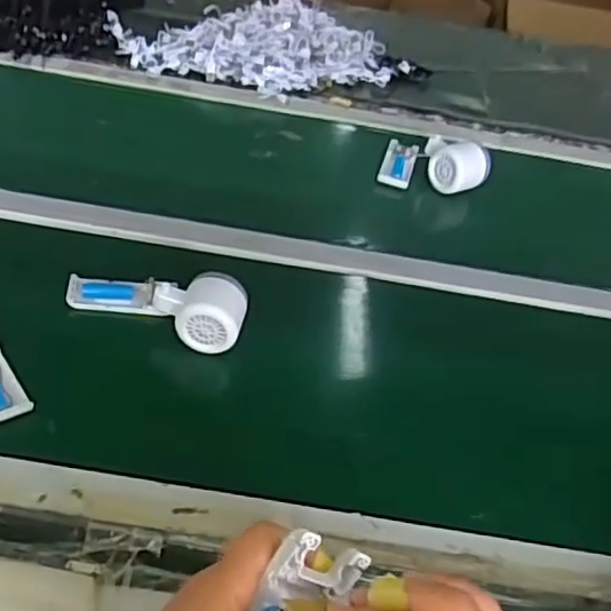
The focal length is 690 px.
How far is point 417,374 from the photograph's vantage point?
76.4 centimetres

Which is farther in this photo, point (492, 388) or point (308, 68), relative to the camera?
point (308, 68)

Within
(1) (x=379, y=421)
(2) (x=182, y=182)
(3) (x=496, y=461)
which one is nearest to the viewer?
(3) (x=496, y=461)

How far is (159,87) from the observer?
3.252ft

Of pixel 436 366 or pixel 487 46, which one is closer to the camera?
pixel 436 366

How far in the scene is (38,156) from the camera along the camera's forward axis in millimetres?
847

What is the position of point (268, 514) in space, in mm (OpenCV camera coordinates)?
(-29, 159, 513)

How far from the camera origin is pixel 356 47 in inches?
45.20

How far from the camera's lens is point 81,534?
18.22 inches

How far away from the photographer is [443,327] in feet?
2.513

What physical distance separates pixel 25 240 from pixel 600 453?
2.150 feet

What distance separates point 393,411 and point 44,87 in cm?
64.1

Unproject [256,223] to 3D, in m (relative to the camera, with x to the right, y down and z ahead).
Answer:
(-0.064, -0.100, 0.867)

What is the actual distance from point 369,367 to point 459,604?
0.496 m

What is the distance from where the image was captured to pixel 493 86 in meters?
1.202

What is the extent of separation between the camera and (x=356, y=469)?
0.780m

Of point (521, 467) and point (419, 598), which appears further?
point (521, 467)

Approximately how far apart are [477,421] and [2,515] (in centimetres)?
46.5

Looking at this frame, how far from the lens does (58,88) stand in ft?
3.102

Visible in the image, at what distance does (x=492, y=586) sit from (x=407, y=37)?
1019 mm

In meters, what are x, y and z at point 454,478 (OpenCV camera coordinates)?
(0.150, 0.179, 0.719)

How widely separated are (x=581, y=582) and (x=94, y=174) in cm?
67.9

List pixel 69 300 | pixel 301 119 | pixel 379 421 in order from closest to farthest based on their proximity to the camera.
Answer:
1. pixel 69 300
2. pixel 379 421
3. pixel 301 119
